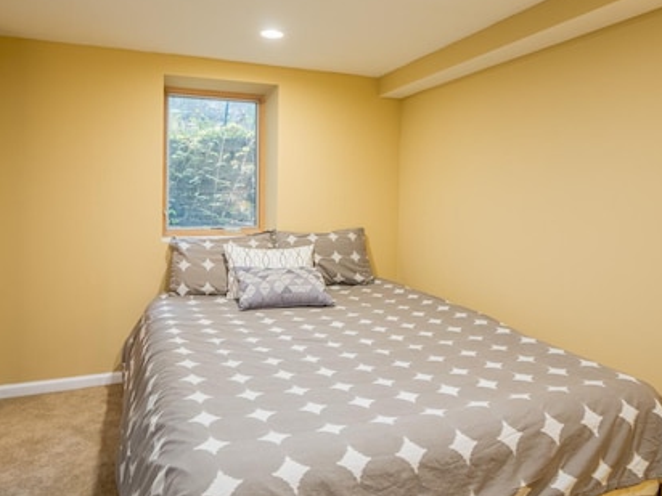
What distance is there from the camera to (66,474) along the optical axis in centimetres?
229

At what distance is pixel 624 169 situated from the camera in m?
2.20

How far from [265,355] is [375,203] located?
2.13 metres

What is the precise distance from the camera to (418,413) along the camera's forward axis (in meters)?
1.55

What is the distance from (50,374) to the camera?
10.4 feet

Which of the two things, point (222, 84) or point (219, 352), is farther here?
point (222, 84)

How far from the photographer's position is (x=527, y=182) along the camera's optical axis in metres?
2.75

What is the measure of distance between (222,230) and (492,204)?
1.95 m

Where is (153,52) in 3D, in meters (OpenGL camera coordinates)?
(-1.17, 1.30, -3.19)

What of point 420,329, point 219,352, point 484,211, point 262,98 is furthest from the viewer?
point 262,98

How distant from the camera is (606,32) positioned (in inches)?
88.0

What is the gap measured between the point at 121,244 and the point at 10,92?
112 centimetres

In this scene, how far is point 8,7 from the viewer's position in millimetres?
2429

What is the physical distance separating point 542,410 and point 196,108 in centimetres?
304

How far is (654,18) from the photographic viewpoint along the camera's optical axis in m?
2.02

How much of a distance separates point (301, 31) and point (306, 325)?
164 cm

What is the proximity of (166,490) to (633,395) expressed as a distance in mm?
1544

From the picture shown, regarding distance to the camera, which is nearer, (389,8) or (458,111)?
(389,8)

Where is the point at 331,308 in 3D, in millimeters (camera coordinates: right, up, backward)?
(5, -342, -2834)

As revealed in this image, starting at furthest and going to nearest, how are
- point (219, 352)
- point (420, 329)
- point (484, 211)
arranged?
point (484, 211), point (420, 329), point (219, 352)

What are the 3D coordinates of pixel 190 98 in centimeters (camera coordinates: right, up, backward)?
(-104, 111, -358)

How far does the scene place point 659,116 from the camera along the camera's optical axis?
6.68 feet

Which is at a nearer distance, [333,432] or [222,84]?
[333,432]
